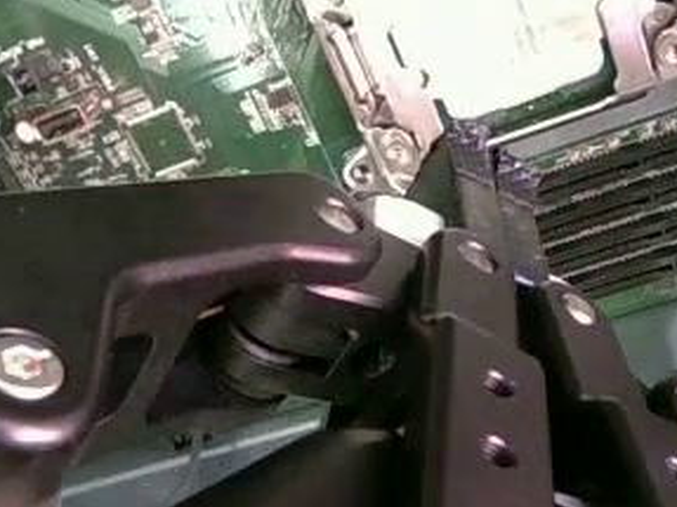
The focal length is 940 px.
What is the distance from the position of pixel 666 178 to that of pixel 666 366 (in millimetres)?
47

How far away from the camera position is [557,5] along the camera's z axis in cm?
20.6

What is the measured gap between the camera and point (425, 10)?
0.211 metres

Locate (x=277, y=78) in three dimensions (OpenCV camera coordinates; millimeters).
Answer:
(-15, -43, 233)

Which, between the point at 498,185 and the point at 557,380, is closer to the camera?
the point at 557,380

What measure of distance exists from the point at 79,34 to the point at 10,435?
7.30 inches

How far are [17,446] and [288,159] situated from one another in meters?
0.179

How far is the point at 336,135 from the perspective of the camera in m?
0.237

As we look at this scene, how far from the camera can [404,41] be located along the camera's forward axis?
216mm

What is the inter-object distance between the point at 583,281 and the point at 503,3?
0.254 ft

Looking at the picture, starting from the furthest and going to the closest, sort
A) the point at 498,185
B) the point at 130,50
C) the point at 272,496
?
1. the point at 130,50
2. the point at 498,185
3. the point at 272,496

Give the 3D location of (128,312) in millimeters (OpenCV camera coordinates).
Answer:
(-19, 5, 88)

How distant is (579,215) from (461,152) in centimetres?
8.9

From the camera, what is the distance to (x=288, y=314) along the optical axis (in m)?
0.107

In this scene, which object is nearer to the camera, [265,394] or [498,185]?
[265,394]

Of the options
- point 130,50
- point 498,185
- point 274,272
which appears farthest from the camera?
point 130,50

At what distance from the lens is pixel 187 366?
107 millimetres

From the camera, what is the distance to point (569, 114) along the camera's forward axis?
0.716 ft

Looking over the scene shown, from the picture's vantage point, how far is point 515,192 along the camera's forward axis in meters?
0.150

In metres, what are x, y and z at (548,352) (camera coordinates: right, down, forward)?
(0.026, 0.012, 0.113)

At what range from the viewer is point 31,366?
0.073 m

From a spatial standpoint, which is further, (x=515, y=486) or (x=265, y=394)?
(x=265, y=394)
